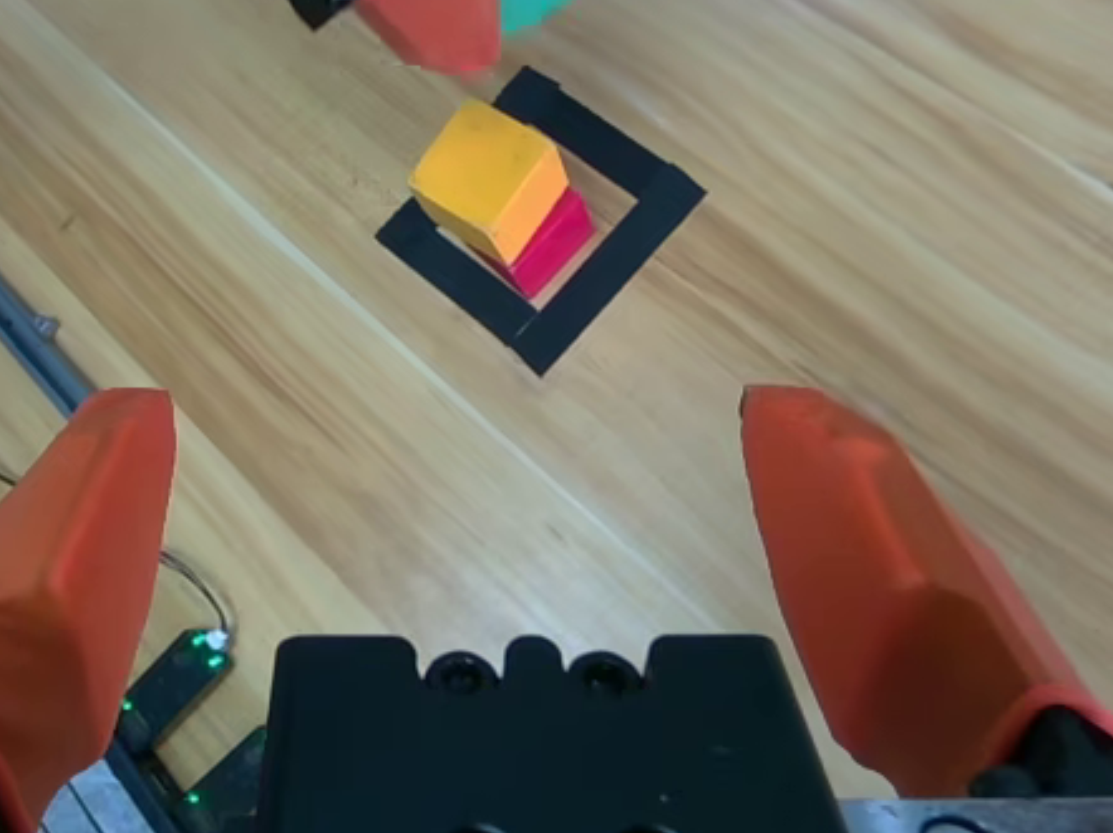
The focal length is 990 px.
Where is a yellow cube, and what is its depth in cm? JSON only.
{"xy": [489, 177], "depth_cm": 34.9}
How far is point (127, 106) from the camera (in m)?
0.50
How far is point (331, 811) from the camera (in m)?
0.07
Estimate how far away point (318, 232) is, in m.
0.46
